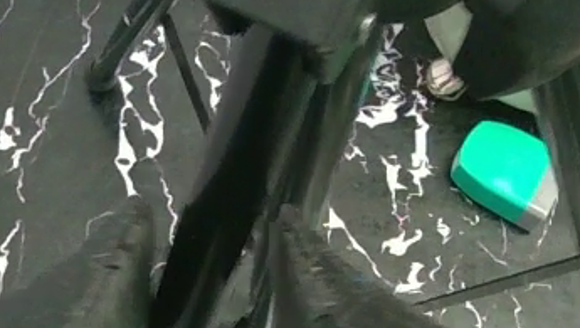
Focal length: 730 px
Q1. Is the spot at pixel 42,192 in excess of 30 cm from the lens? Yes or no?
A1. Yes.

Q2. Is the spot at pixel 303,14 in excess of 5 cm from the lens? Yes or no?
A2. Yes.

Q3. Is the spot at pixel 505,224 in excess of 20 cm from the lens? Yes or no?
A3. Yes.

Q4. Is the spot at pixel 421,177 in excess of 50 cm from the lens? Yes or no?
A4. No.

